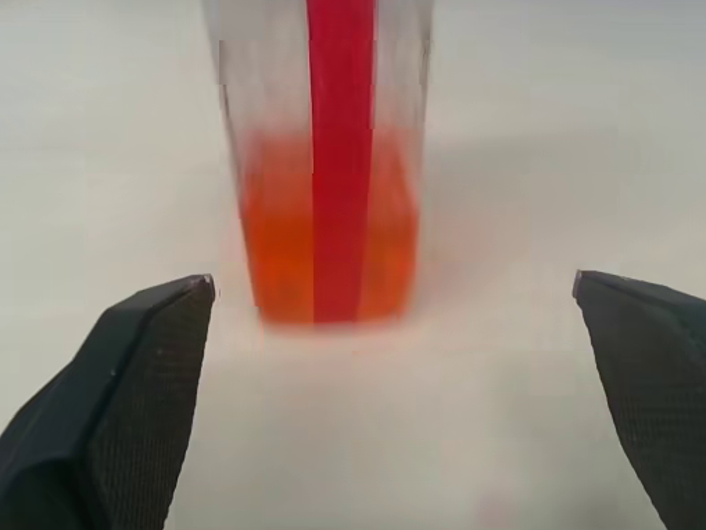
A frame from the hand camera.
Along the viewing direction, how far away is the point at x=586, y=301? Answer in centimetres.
10.0 centimetres

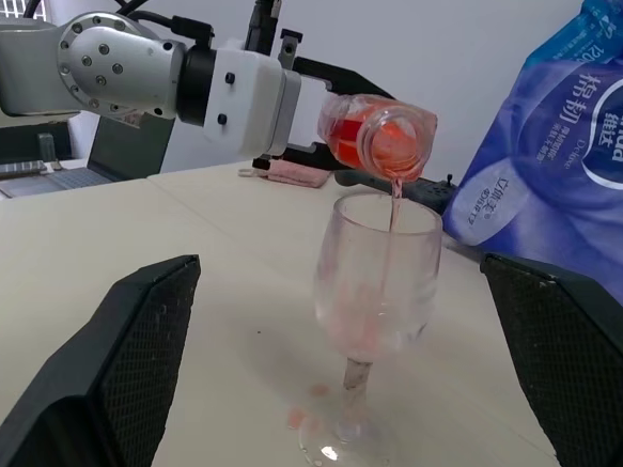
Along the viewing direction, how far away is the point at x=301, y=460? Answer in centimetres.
27.4 centimetres

